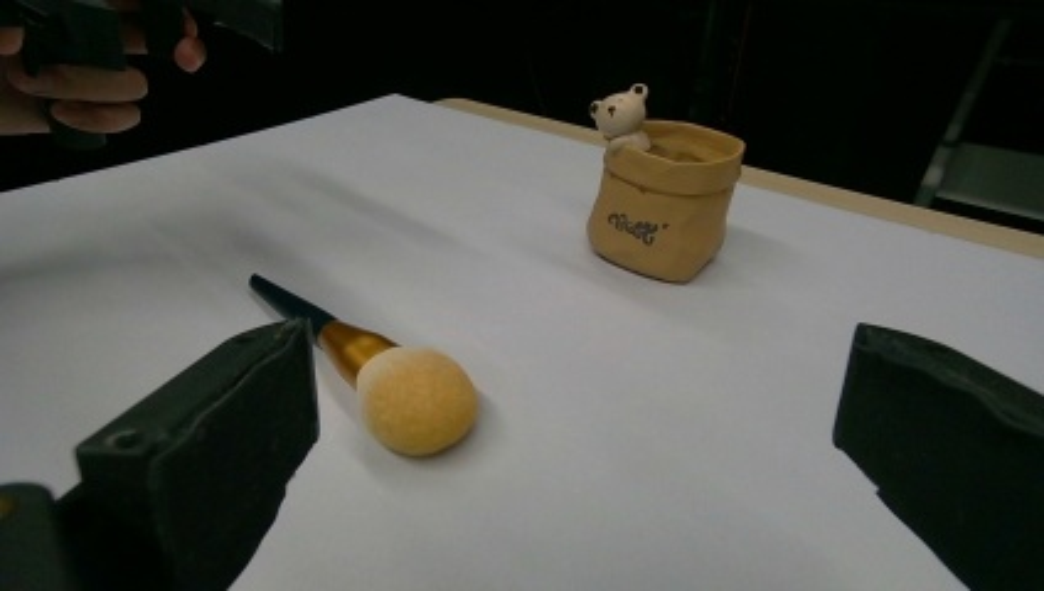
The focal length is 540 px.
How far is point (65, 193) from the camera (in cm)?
45.0
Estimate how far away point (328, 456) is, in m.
0.22
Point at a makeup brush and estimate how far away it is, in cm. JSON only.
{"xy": [375, 375], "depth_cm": 21.8}
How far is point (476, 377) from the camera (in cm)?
25.8
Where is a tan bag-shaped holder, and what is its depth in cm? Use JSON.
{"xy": [666, 200], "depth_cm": 29.5}
